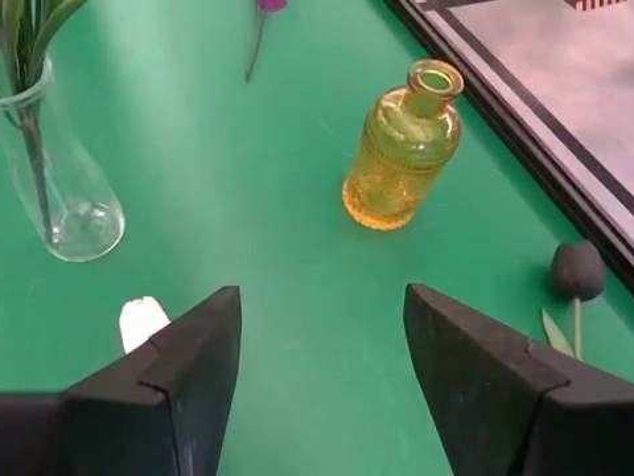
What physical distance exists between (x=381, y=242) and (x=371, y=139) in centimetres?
9.2

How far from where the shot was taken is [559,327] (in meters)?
0.334

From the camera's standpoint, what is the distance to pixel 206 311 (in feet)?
0.283

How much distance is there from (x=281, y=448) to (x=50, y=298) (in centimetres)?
18.7

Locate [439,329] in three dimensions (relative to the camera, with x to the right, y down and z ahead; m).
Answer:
(0.024, 0.018, 0.089)

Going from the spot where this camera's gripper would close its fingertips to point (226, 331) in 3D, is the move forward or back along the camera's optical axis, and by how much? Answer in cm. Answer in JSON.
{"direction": "back", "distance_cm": 2.5}

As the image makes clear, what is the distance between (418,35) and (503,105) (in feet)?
0.461

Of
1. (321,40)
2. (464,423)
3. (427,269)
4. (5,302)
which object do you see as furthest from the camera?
(321,40)

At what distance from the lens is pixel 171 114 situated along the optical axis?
389 mm

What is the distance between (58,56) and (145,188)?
19.7 centimetres

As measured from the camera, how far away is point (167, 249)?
1.039ft

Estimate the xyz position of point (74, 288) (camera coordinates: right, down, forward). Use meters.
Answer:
(-0.172, 0.036, 0.288)

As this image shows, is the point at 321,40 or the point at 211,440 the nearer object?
the point at 211,440

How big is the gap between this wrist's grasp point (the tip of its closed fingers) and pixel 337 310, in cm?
20.9

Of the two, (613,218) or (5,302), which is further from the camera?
(613,218)

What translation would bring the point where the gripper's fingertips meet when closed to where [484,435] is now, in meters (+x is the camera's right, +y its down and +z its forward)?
(0.028, 0.016, -0.034)

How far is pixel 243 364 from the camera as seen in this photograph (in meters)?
0.283

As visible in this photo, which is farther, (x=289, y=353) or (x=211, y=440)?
(x=289, y=353)

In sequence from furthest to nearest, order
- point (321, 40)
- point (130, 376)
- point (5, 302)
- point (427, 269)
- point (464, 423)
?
point (321, 40) > point (427, 269) > point (5, 302) > point (464, 423) > point (130, 376)

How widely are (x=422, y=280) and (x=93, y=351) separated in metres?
0.242

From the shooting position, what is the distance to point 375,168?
0.305 metres

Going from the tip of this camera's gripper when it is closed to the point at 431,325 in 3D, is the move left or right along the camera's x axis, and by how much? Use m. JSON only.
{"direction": "right", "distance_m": 0.024}

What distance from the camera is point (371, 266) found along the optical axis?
0.340 meters

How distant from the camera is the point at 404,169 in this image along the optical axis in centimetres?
29.2

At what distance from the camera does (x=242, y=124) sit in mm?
396

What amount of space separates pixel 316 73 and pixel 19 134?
1.011 feet

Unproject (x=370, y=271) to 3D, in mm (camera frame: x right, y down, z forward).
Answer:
(40, 26, 337)
